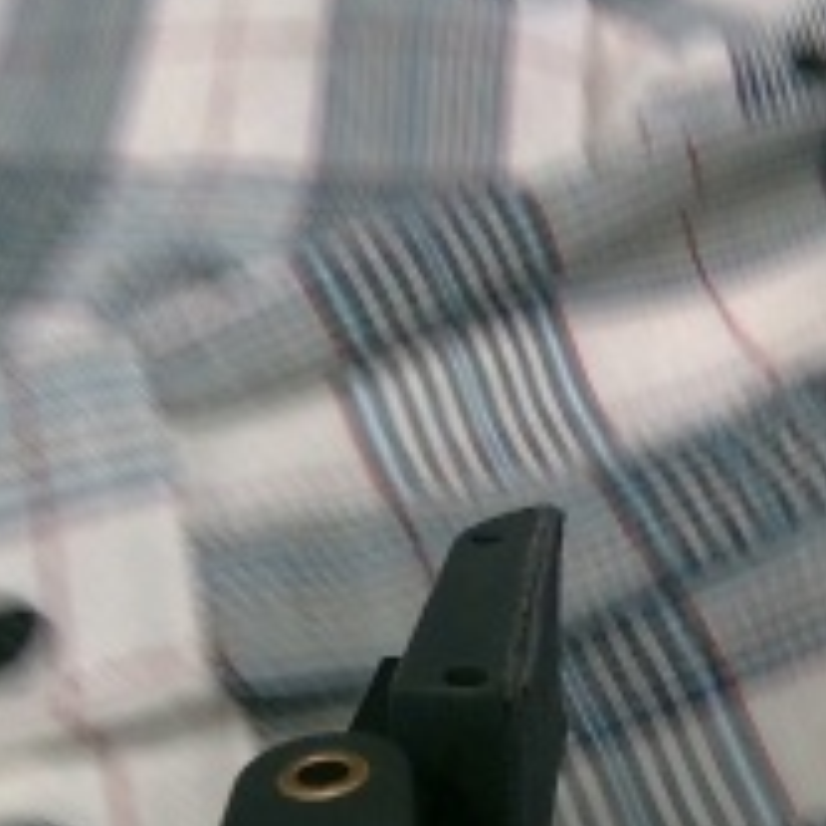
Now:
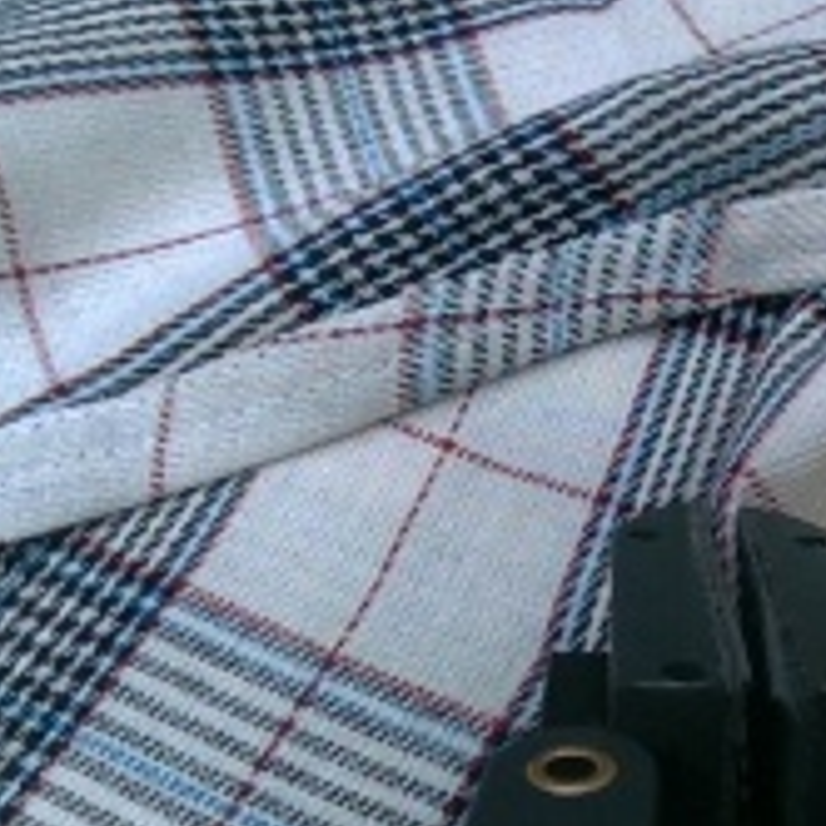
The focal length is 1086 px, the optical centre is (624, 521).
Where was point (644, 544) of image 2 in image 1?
on the gripper
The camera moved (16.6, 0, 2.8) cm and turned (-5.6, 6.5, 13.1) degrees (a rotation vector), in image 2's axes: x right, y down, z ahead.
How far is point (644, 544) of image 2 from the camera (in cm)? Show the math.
Same point in image 1: it moves with the camera, so can't triangulate
Depth ≈ 9.1 cm
